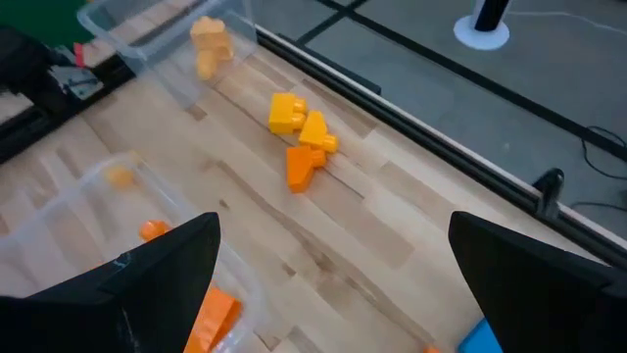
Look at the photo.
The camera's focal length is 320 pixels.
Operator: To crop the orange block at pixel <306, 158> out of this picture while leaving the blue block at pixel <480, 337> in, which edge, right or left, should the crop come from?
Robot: left
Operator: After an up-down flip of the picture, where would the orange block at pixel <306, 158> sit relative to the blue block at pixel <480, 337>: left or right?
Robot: left
